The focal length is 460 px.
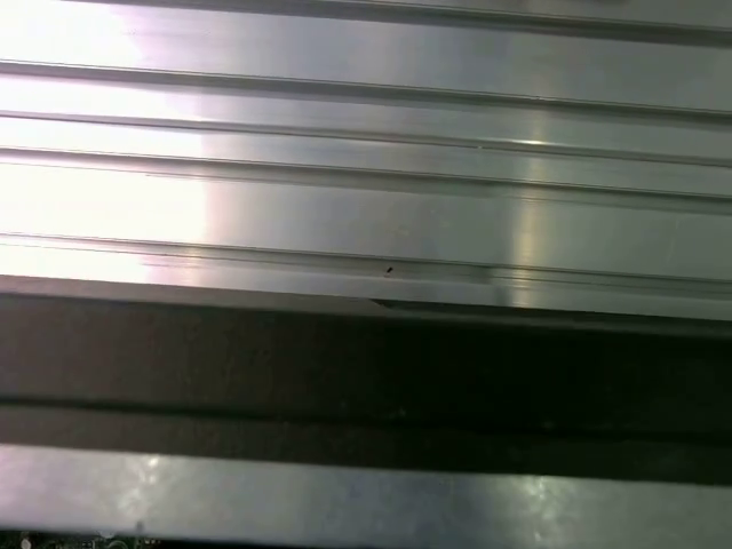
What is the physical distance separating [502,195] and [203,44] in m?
0.15

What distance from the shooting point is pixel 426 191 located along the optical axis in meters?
0.22

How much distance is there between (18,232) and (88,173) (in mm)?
48

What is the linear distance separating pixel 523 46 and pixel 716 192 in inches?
4.51

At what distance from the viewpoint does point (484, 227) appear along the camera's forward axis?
0.22 metres

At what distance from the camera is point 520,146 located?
20.9cm

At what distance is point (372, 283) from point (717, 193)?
0.17m

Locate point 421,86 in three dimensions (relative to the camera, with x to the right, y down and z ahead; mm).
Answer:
(26, -89, 206)

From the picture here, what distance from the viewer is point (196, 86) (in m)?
0.20

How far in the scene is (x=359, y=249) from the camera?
22.4 centimetres

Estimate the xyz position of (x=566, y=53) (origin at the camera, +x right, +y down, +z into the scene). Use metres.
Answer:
(0.093, -0.104, 0.206)

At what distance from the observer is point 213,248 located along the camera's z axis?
8.86 inches

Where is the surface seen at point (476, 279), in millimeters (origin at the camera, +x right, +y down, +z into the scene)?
(56, -1, 227)

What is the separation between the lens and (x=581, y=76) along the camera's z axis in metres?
0.20

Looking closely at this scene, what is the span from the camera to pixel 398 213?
0.22 metres

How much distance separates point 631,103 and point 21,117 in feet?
0.93

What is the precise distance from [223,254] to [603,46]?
20.4 centimetres

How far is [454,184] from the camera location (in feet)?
0.70
